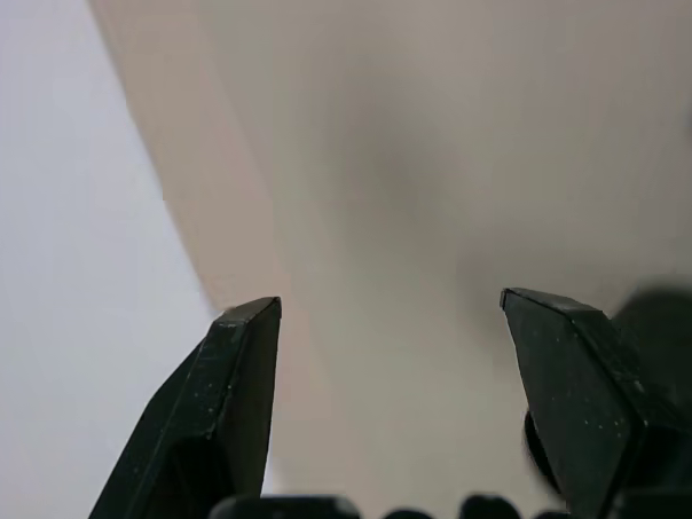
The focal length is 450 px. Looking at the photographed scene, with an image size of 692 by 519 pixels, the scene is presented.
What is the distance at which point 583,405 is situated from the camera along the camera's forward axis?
0.07 metres

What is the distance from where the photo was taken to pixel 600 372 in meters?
0.07

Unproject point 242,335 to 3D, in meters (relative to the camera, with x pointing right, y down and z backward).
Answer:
(-0.017, 0.013, -0.076)

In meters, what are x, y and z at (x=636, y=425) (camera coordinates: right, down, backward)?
(0.039, 0.023, -0.060)

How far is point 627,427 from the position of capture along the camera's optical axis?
0.06m

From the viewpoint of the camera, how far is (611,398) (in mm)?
65

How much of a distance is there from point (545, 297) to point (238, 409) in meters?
0.07

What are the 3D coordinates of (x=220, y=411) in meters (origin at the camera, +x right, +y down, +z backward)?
(-0.018, 0.022, -0.063)

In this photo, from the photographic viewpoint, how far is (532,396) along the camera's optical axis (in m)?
0.09

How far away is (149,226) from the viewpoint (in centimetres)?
47.6

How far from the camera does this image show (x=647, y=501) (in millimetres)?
54

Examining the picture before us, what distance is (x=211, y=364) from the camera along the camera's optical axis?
0.07 metres

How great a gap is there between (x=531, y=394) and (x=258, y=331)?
0.188 ft

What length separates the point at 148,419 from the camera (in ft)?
0.21
